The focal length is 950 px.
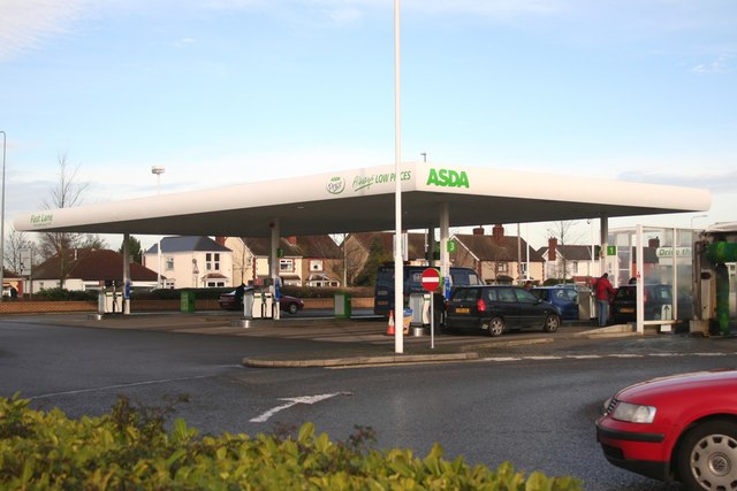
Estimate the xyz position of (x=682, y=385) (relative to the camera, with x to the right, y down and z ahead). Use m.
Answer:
(2.46, 1.10, 7.40)

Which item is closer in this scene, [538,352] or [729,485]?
[729,485]

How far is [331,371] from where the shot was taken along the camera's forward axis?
685 inches

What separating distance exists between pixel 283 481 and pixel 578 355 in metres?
17.5

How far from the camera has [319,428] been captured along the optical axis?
1078cm

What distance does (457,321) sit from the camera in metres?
27.7

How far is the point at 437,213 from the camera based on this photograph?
32.8 meters

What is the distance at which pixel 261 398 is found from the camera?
13617 millimetres

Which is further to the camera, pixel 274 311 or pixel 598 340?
pixel 274 311

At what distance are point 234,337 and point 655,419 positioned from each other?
21383 mm

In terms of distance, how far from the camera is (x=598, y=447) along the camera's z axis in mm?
9648

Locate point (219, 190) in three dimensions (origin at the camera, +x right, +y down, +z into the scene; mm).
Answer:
(-4756, -1763, 30141)

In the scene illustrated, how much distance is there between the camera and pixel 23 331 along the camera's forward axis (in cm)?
3111

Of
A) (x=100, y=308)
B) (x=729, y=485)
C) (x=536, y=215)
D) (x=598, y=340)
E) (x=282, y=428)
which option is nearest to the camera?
(x=282, y=428)

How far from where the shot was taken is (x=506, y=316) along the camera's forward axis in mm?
27641

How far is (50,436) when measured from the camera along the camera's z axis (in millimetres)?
5473

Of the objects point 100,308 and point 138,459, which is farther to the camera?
point 100,308

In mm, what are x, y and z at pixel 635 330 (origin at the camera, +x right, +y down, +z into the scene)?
(8075, 2581, 28625)

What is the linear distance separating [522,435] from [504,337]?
1595 centimetres

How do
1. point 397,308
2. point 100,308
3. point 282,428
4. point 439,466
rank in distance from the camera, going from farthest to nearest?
point 100,308 > point 397,308 > point 282,428 > point 439,466

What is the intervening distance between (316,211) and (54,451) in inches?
1072

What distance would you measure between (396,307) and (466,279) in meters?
14.5

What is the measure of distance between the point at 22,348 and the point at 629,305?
18.6 m
